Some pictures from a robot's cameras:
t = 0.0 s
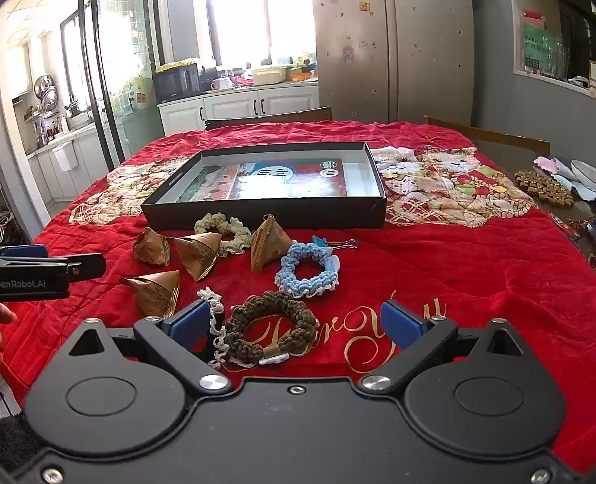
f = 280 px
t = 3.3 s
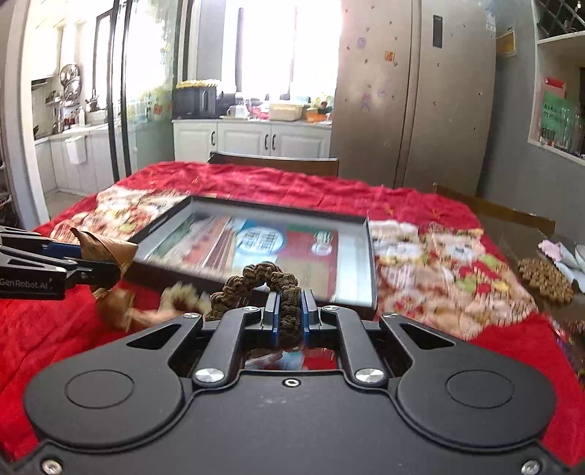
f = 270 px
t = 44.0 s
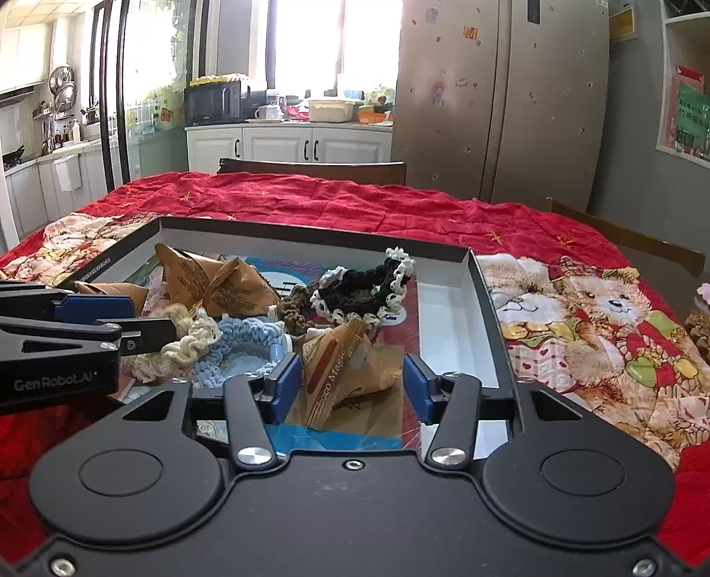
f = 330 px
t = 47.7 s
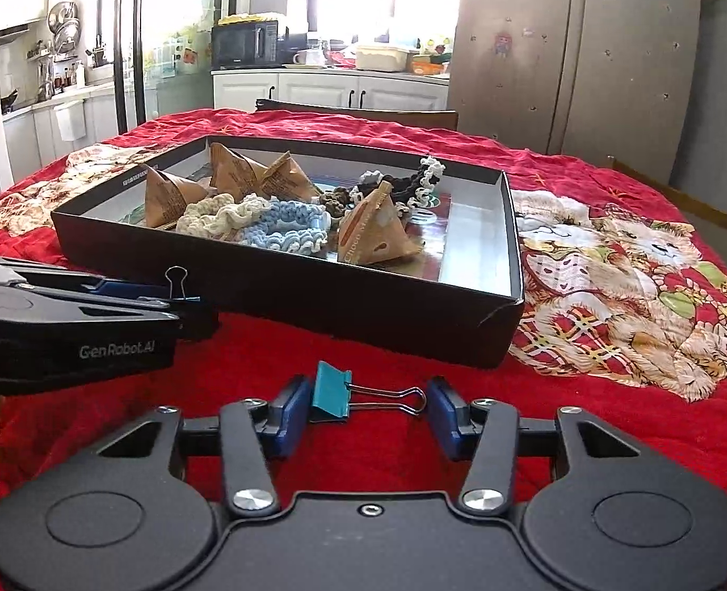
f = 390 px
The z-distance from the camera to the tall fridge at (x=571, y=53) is one hundred three centimetres.
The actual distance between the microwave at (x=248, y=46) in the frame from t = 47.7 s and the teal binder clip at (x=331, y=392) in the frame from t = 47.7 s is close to two hundred twenty centimetres.
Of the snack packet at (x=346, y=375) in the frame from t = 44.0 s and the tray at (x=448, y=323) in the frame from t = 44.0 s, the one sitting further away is the tray.
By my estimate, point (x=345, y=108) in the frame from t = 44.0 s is one hundred seventy centimetres from the camera.
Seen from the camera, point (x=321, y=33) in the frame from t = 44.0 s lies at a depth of one hundred seventy-eight centimetres.
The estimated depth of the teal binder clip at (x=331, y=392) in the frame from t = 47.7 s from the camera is sixteen centimetres.
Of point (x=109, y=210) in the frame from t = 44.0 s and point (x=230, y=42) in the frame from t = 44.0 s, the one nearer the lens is point (x=109, y=210) in the frame from t = 44.0 s.
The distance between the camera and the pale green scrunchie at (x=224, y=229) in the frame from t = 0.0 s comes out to thirty-three centimetres.
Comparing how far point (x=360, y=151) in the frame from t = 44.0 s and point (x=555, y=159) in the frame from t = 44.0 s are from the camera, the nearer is point (x=555, y=159) in the frame from t = 44.0 s.
